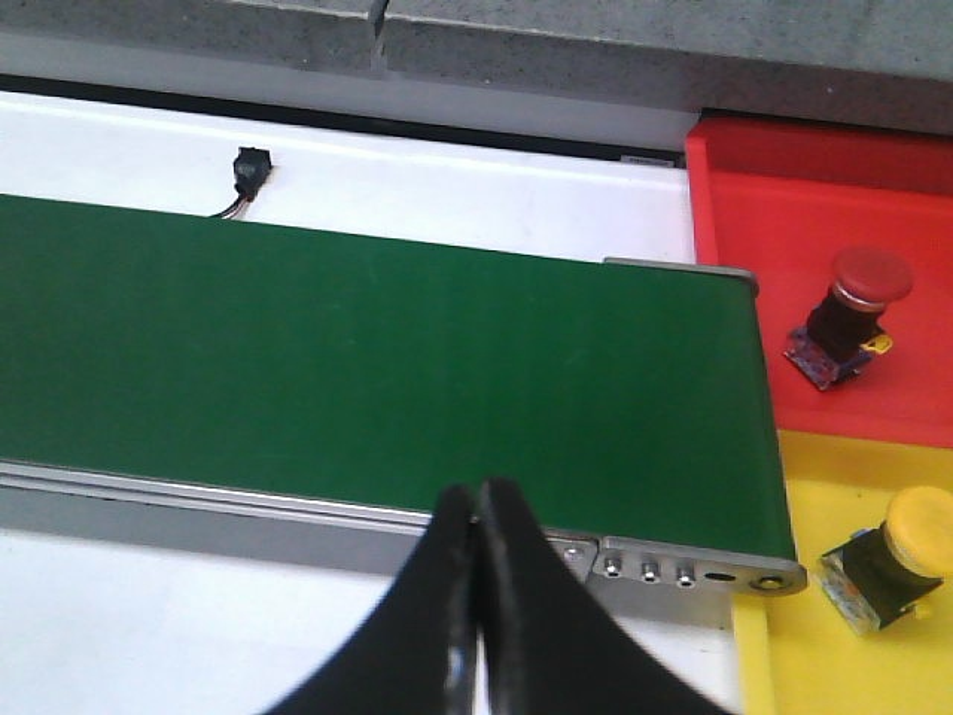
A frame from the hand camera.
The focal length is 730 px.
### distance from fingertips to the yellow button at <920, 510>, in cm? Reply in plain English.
Distance from the claw tips to the yellow button at <920, 510> is estimated at 25.0 cm.

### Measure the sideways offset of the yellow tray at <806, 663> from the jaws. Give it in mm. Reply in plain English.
Taken left-right from the claw, the yellow tray at <806, 663> is located 142 mm to the right.

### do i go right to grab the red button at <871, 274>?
Yes

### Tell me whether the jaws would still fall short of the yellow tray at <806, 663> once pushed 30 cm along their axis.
No

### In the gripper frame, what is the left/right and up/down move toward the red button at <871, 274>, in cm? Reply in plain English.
The in-plane displacement from the gripper axis to the red button at <871, 274> amounts to 19.3 cm to the right and 2.7 cm down.

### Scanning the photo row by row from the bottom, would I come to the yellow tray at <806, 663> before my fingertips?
Yes.

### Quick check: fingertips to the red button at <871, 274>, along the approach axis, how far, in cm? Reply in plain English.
The forward distance from the fingertips along the approach axis to the red button at <871, 274> is 25.9 cm.

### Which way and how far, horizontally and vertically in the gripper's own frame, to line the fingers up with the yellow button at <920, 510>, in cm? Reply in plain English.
To line the gripper up with the yellow button at <920, 510> in its own frame, it should move 17.3 cm to the right and 9.4 cm down.

